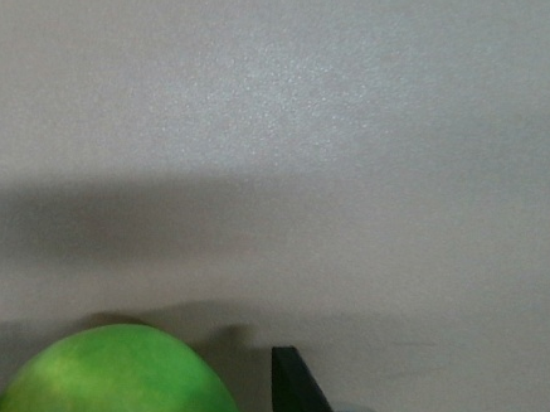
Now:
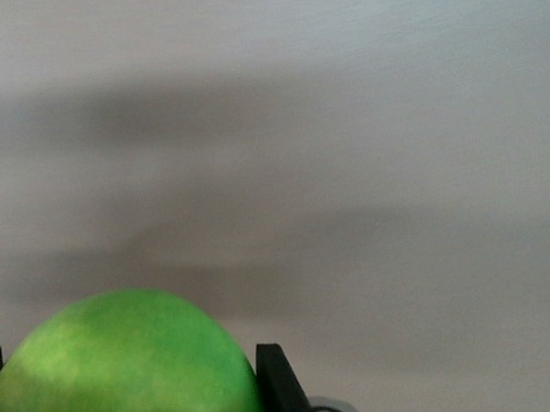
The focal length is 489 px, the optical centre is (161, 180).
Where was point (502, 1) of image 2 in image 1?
[174, 162]
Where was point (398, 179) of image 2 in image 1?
hidden
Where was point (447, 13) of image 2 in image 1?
[121, 170]
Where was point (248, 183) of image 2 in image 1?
out of view
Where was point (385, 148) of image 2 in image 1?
[69, 318]
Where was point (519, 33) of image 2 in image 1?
[194, 195]
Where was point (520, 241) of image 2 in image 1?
out of view
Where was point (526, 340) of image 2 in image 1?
out of view
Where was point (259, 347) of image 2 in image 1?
on the gripper
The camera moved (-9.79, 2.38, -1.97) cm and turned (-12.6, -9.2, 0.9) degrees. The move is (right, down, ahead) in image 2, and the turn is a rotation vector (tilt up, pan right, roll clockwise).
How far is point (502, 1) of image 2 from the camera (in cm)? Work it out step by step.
Same point in image 1: (174, 162)
Lens distortion: small
Corrected for the turn = (174, 162) rotated by (12.6, 9.2, -0.9) degrees = (255, 49)
Disparity in x = 255 − 502 = -247 px
Pixels from centre = 255 − 161 = 94 px
Depth = (focal length × move right − pixels from centre × move ahead) / disparity = (489 × (-9.79) − 94 × (-1.97)) / (-247) = (-4787.31 − (-185.18)) / (-247) = -4602.13 / (-247) = 18.6 cm
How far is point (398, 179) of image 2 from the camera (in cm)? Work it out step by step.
Same point in image 1: hidden, so can't triangulate
Estimated depth ≈ 20.6 cm
